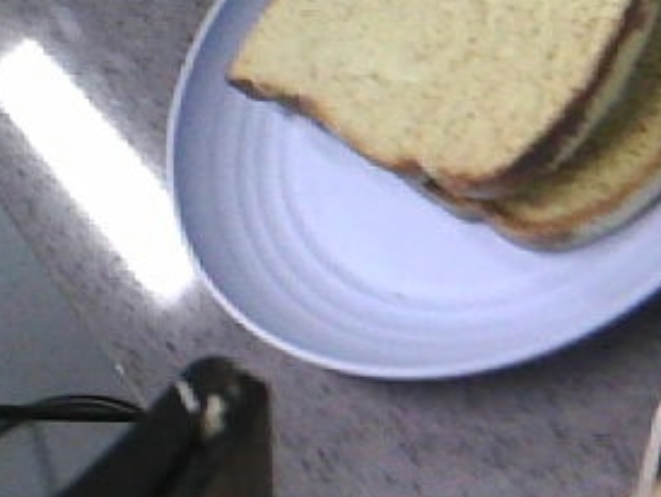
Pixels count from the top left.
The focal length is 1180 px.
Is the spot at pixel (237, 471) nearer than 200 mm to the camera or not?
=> yes
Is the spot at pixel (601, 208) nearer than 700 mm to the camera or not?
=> yes
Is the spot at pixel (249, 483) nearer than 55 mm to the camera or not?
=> no
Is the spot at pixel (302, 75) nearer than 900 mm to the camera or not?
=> yes
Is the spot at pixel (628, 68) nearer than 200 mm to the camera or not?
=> no
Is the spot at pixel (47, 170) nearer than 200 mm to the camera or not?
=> no
